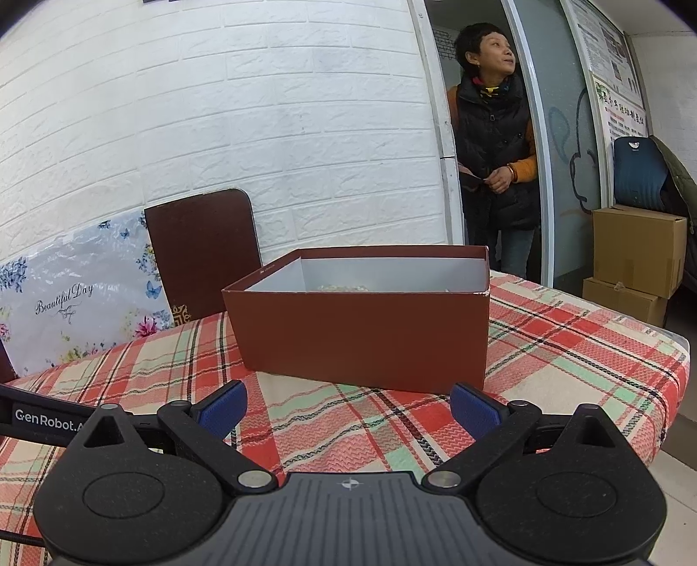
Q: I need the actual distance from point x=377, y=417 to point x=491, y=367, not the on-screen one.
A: About 12.7 centimetres
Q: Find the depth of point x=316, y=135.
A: About 58.3 centimetres
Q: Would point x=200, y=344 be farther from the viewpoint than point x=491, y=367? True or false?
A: True
